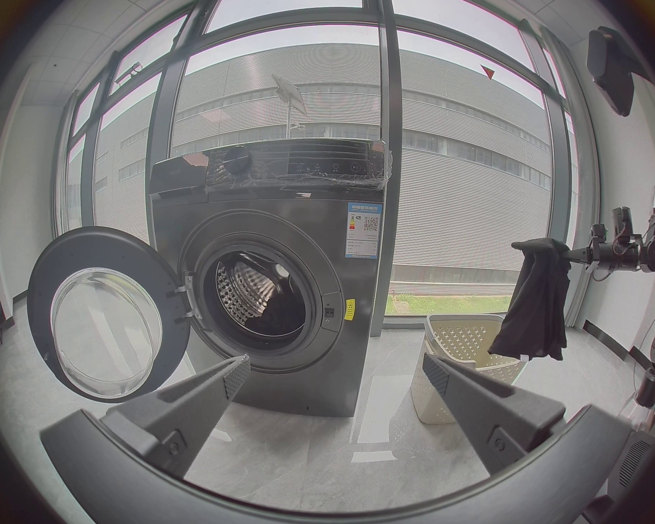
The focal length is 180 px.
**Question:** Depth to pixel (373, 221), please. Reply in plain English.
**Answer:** From the viewpoint of this photo, pixel (373, 221) is 35.6 cm away.

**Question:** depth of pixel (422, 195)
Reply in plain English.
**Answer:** Pixel (422, 195) sits 89.6 cm from the camera.

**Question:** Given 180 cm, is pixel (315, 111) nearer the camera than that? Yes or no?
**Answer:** yes

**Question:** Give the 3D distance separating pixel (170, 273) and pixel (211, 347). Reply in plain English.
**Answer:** The Euclidean distance from pixel (170, 273) to pixel (211, 347) measures 26.3 cm.

